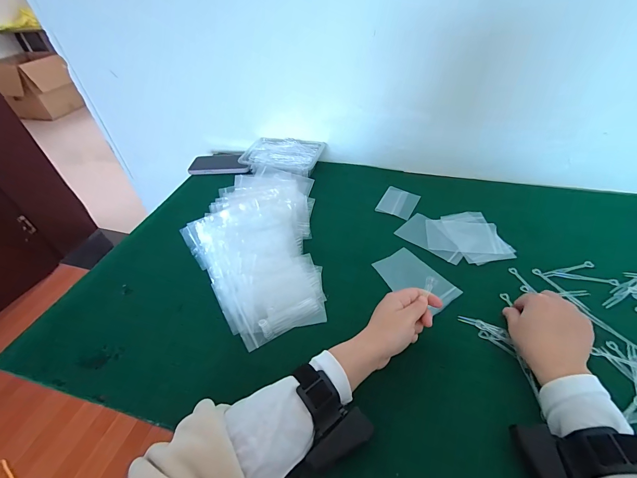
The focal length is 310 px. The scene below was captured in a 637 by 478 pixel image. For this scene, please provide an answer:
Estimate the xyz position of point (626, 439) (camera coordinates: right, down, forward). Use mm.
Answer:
(274, 179, 274)

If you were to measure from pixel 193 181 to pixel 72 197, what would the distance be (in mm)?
1436

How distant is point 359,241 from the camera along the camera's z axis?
0.533 meters

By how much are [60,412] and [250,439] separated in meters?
1.186

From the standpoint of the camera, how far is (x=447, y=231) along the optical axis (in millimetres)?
553

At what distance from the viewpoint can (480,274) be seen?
19.11 inches

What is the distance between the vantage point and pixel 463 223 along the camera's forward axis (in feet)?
1.864

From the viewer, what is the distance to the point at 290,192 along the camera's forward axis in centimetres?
57.6

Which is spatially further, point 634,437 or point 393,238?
point 393,238

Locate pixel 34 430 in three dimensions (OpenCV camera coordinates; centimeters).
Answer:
(-97.9, 65.9, 106.0)

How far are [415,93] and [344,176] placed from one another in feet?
1.066

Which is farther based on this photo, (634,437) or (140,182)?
(140,182)

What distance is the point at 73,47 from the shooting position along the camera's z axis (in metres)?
0.711

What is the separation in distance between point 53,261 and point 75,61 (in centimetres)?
145.9

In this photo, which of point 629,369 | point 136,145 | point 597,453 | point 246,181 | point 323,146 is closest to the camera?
point 597,453

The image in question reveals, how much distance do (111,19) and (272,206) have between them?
2.033 feet

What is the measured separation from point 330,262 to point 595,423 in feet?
1.132

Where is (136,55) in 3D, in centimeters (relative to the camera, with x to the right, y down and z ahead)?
(-46.1, -46.4, 78.0)

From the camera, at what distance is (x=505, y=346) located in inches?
15.79

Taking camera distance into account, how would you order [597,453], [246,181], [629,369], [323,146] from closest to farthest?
[597,453] < [629,369] < [246,181] < [323,146]

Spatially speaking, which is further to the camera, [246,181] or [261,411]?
[246,181]

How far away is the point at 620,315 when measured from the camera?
1.379 feet

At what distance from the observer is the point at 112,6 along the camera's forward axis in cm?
68.8
